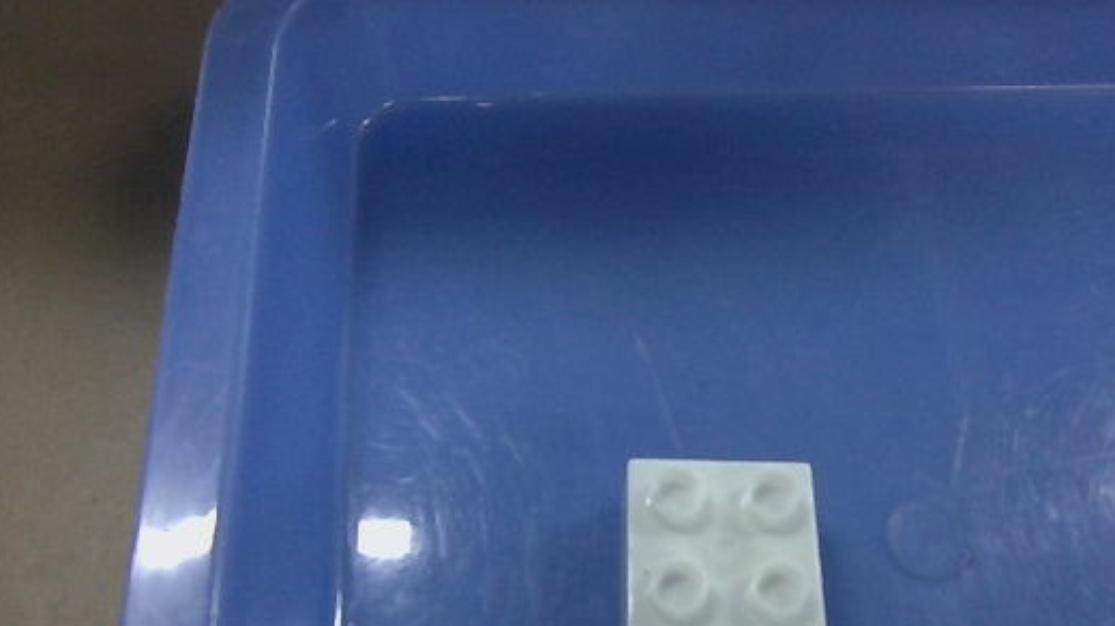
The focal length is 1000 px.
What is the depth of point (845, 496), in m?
0.194
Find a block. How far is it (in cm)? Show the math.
Pixel: (723, 571)
Edges: (626, 550), (817, 553)
Apparent size = √((817 − 626)² + (553 − 550)²) = 191 px
True size ≈ 3.2 cm
Distance from the camera = focal length × true size ÷ apparent size = 1000 × 3.2 ÷ 191 = 16.8 cm
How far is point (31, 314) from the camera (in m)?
0.202
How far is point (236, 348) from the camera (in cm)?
16.8
